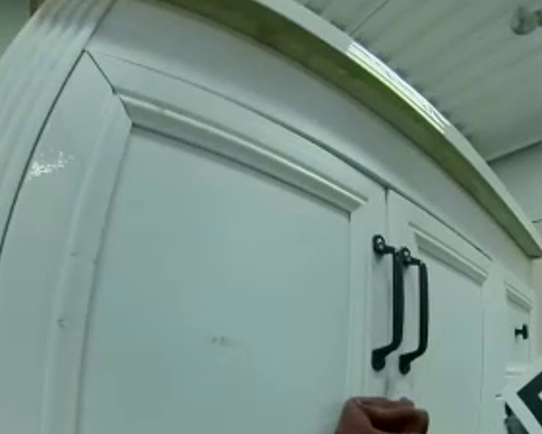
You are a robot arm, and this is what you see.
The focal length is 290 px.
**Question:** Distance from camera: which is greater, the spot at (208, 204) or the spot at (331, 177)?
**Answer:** the spot at (331, 177)

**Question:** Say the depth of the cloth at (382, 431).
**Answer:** 16.5 cm

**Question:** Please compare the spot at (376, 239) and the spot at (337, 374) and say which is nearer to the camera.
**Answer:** the spot at (337, 374)

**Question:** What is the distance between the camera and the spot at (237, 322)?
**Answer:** 17.2 cm

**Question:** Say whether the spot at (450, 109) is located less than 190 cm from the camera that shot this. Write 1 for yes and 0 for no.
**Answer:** 0

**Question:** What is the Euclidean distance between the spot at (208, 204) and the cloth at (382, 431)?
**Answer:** 20.4 cm

